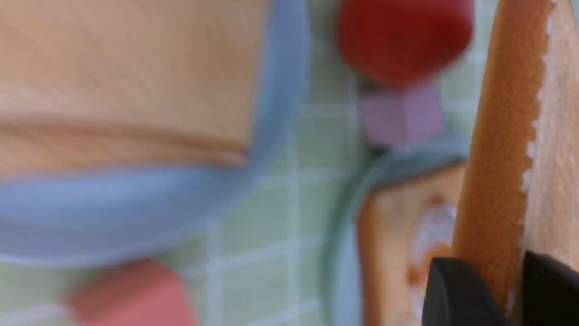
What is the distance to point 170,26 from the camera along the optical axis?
0.177 metres

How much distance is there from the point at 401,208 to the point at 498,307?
7.80 inches

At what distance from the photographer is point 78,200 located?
0.184 metres

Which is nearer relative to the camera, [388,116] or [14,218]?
[14,218]

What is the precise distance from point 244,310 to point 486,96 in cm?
16.9

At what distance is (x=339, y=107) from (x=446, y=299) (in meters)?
0.200

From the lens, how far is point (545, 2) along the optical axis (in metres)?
0.121

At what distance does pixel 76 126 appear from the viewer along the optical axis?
0.525 feet

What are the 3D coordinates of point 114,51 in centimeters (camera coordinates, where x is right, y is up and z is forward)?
(-5.9, 3.8, 16.4)

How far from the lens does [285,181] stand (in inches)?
10.19

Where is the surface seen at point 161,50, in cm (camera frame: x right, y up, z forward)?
(-4.6, 4.1, 17.4)

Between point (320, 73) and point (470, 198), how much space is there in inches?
6.87

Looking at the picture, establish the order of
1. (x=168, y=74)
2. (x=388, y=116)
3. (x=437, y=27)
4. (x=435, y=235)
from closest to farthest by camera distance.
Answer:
(x=168, y=74)
(x=437, y=27)
(x=388, y=116)
(x=435, y=235)

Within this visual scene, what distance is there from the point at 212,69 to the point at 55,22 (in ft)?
0.183

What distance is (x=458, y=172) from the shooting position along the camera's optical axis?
0.325m

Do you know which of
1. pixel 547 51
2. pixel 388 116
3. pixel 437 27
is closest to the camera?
pixel 547 51

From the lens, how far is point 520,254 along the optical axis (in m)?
0.102

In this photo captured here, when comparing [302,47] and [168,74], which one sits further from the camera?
[302,47]

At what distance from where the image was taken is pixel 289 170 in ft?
0.855

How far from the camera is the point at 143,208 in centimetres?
20.1

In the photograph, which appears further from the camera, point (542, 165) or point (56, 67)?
point (56, 67)

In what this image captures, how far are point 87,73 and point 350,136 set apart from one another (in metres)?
0.168

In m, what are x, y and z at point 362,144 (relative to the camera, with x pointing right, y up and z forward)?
(0.046, 0.012, 0.298)
